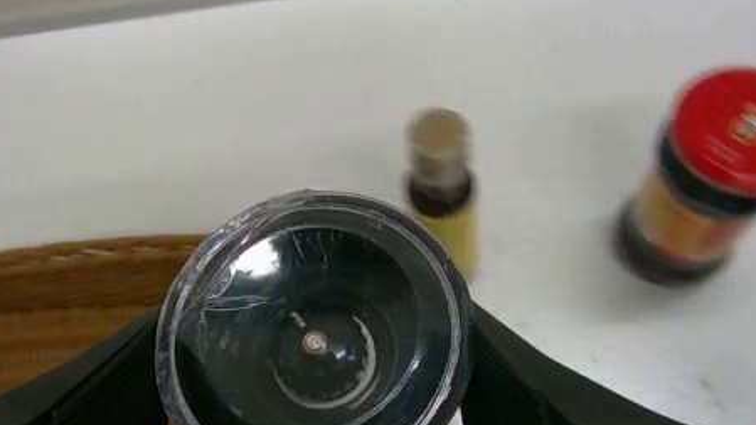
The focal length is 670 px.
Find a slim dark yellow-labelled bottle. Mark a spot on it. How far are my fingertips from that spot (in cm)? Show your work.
Where the fingertips would meet: at (314, 319), depth ≈ 14.9 cm
Slim dark yellow-labelled bottle: at (440, 139), depth ≈ 29.8 cm
Ahead = object depth − fingertip depth = 29.8 − 14.9 = 14.9 cm
Right of the fingertips ≈ 5.2 cm
Down from the fingertips ≈ -6.2 cm
Distance = √(ahead² + right² + down²) = √(14.9² + 5.2² + (-6.2)²) = 17.0 cm
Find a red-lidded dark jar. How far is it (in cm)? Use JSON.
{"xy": [746, 135], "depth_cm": 29.4}
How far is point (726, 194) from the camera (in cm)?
29.6
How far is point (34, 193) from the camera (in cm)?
50.9
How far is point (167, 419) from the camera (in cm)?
13.5
